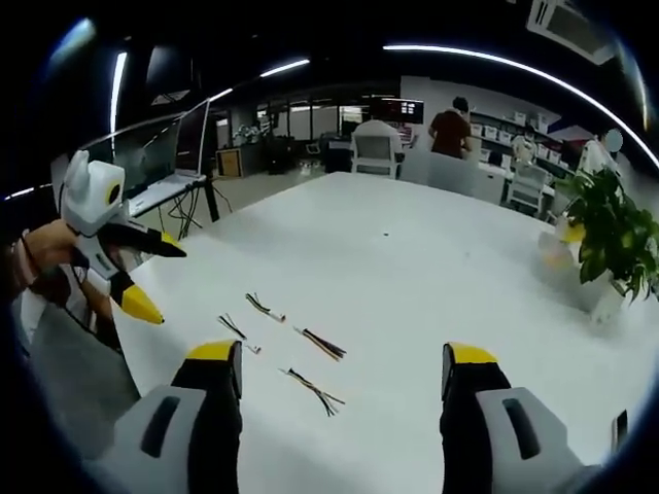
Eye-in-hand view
How big is the depth gap between pixel (320, 118) and pixel (200, 114) (centimetres)? Just the number.
426.2
How far is pixel (279, 148) from me, looking through this camera (centimetres)? Just the number.
479.0
Find the distance between pixel (337, 366) and the camera. Report lengths in centimetres. Just the number.
24.4
Pixel (308, 233) and pixel (251, 324): which is further from the camera?
pixel (308, 233)
Find the distance between pixel (397, 316) and the camera. Report lengths in centimetres. Just the number.
31.5
How distant is pixel (200, 114) from pixel (320, 118) (centimetres)? Just the number.
513.5
